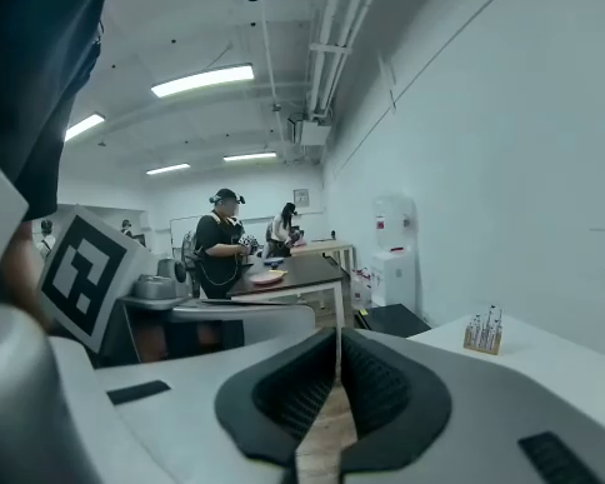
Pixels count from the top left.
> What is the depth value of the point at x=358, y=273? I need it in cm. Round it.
Its depth is about 219 cm.
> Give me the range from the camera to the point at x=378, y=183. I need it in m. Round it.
It's 1.82 m away.
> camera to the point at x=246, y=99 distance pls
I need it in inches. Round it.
The depth is 104 in.
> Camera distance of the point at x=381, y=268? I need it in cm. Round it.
Its depth is about 133 cm.
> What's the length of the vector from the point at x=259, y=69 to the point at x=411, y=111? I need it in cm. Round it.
Looks like 243 cm.
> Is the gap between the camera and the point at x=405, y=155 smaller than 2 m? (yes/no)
yes
